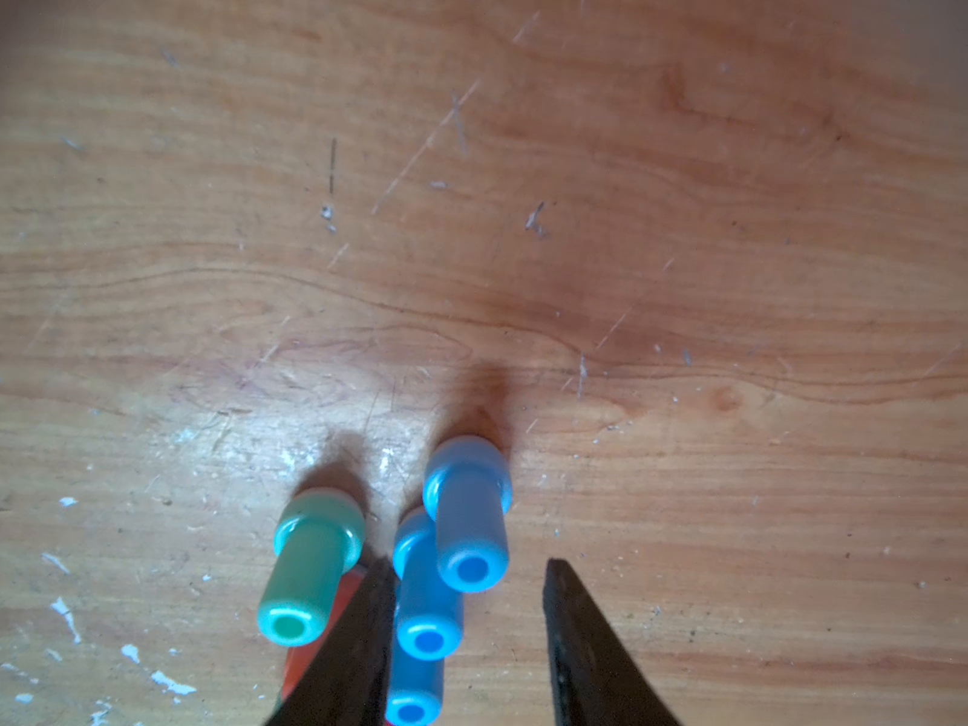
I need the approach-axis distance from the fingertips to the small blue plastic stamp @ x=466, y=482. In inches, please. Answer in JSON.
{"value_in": 0.8}
